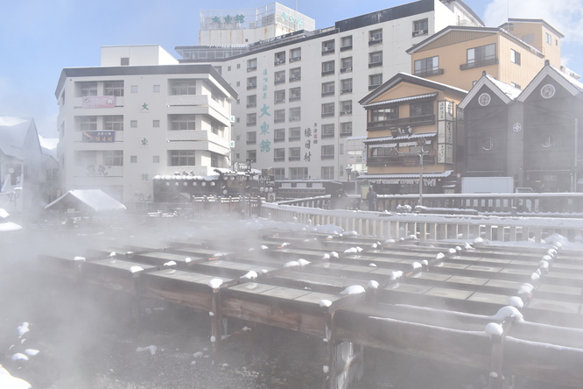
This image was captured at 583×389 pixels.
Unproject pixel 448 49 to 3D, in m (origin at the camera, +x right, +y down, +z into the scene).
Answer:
(12.06, -11.12, 29.91)

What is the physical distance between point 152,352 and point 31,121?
23.7 metres

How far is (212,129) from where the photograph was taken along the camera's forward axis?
36125mm

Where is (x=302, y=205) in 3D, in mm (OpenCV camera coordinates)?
(487, 487, 17344)

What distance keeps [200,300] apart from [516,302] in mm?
2980

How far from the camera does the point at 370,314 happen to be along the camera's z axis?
3.24m

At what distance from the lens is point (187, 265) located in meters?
5.16

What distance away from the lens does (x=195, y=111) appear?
32875mm

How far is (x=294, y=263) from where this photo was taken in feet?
16.1

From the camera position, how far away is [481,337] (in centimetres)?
268

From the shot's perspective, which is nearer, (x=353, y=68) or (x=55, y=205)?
(x=55, y=205)

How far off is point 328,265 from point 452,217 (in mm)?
4995

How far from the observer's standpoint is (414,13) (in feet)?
119

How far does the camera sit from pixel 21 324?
17.2ft

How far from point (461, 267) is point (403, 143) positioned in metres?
25.5

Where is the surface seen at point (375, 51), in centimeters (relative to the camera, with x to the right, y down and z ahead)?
(841, -1440, 3919)

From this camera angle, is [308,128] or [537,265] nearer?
[537,265]

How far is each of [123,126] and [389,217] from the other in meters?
29.7

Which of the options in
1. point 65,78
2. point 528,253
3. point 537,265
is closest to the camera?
point 537,265

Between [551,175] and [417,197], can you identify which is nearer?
[417,197]

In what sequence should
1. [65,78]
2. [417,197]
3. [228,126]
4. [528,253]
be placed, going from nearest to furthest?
[528,253] < [417,197] < [65,78] < [228,126]

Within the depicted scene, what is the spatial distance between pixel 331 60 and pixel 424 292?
41478 millimetres

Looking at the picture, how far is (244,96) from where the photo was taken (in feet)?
159
